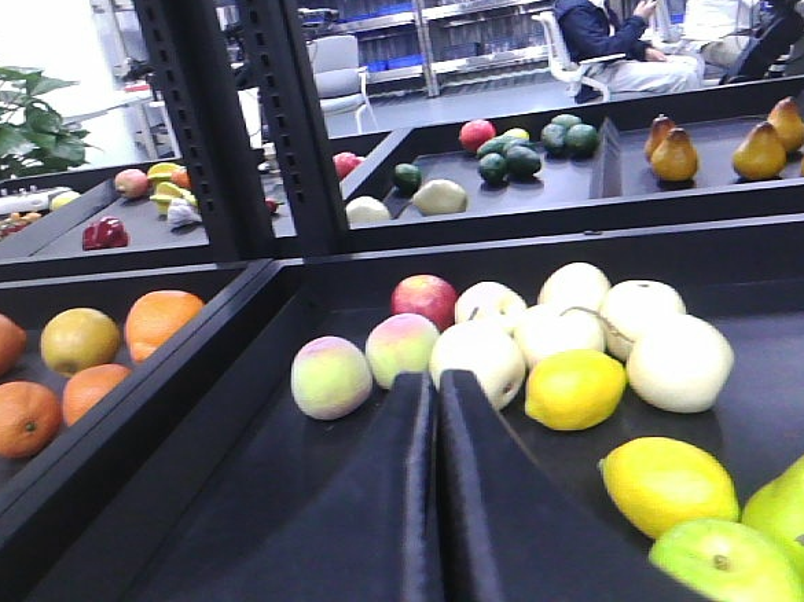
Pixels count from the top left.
Horizontal and vertical move so the jaws point at the apple at column 724, row 560? A rough figure will do.

About 0.15 m to the right and 0.20 m down.

What is the remaining forward travel for the fingers to reach the apple at column 724, row 560? A rough figure will do.

It's 0.17 m.

